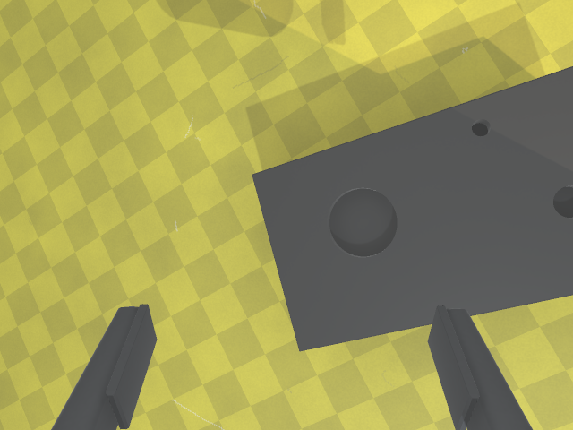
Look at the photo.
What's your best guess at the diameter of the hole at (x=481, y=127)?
0.6 centimeters.
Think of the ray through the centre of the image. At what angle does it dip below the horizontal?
73°.
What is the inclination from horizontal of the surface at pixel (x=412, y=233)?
0°.
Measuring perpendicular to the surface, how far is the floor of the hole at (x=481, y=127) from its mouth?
0.6 centimeters.
